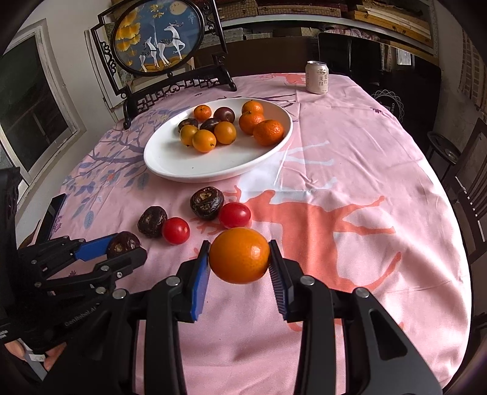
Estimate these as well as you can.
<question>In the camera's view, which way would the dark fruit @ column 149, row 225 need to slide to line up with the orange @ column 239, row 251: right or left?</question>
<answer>right</answer>
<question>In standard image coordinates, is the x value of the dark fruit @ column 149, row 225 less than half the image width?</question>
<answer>yes</answer>
